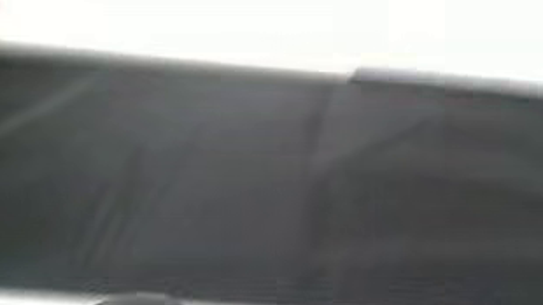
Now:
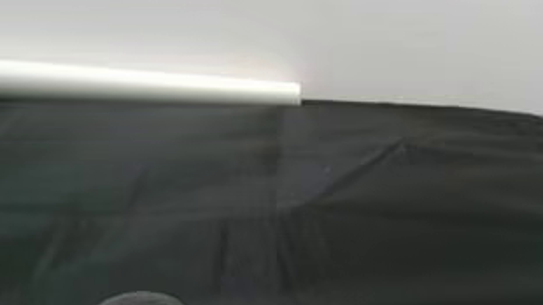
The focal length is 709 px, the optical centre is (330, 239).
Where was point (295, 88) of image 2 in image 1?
[349, 63]
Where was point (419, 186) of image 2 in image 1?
[449, 158]
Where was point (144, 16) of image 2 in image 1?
out of view
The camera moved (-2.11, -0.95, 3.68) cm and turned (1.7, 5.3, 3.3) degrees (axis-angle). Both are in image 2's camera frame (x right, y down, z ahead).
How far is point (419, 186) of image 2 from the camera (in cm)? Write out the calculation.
Match in image 1: (449, 158)
Lens distortion: small
With the camera's turn undone = (449, 158) rotated by (-1.7, -5.3, -3.3) degrees = (378, 175)
Disparity in x = 378 − 419 = -41 px
Pixels from centre = 378 − 330 = 48 px
Depth = (focal length × move right − pixels from centre × move ahead) / disparity = (709 × (-2.11) − 48 × 3.68) / (-41) = (-1495.99 − 176.64) / (-41) = -1672.63 / (-41) = 40.8 cm
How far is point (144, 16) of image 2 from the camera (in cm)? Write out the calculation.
Match in image 1: out of view, so can't triangulate
Depth by eye ≈ 62.4 cm
